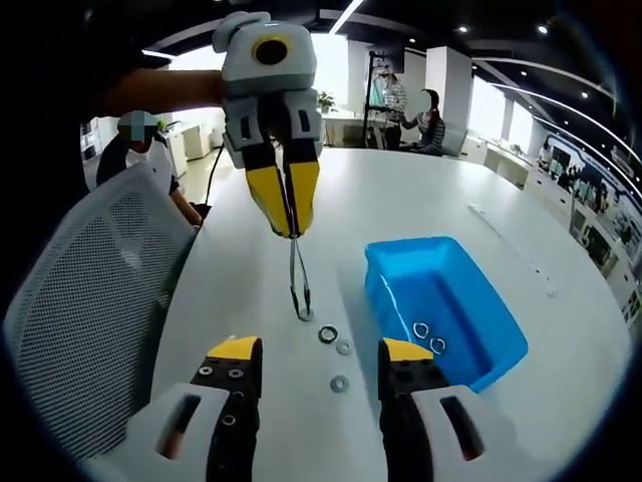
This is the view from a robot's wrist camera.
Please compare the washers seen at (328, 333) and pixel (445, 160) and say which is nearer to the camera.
The washers seen at (328, 333).
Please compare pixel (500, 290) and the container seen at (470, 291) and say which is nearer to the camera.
The container seen at (470, 291).
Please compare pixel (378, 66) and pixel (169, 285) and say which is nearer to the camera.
Pixel (169, 285).
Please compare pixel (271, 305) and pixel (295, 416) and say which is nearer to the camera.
Pixel (295, 416).
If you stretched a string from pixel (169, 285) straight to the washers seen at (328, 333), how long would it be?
22.6 cm.
